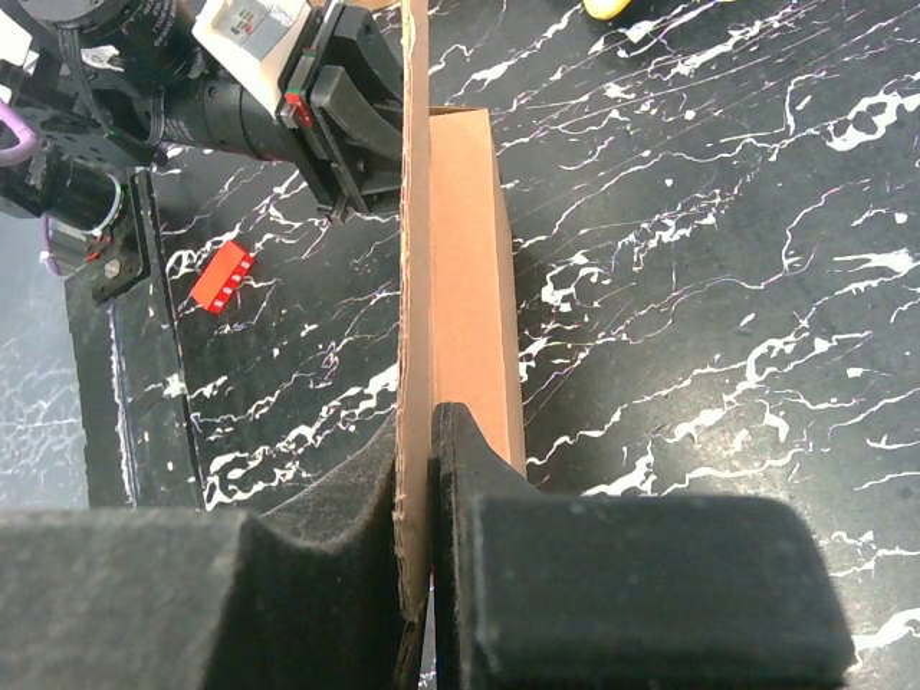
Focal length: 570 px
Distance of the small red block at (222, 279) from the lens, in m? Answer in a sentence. The distance from the camera to the small red block at (222, 279) is 0.477 m.
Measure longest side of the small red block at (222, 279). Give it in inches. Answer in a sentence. The true length of the small red block at (222, 279), not its pixel size, is 2.3 in.
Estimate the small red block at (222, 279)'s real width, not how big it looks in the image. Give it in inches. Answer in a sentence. The real width of the small red block at (222, 279) is roughly 1.3 in.
